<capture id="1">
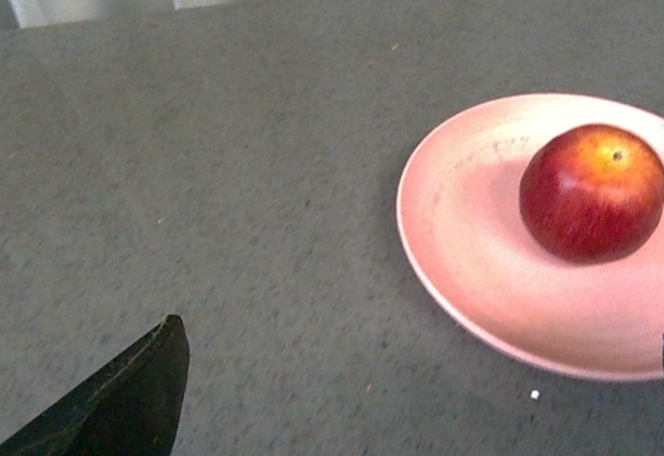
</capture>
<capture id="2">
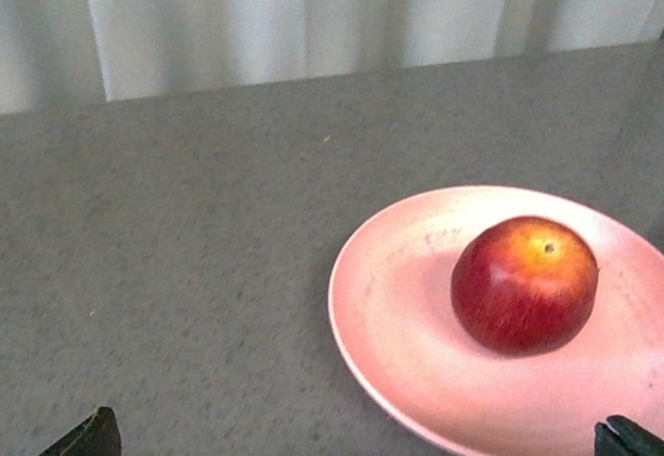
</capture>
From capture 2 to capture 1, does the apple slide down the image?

no

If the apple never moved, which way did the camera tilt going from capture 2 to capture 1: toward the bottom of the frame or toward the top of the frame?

toward the bottom of the frame

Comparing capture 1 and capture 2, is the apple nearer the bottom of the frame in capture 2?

yes

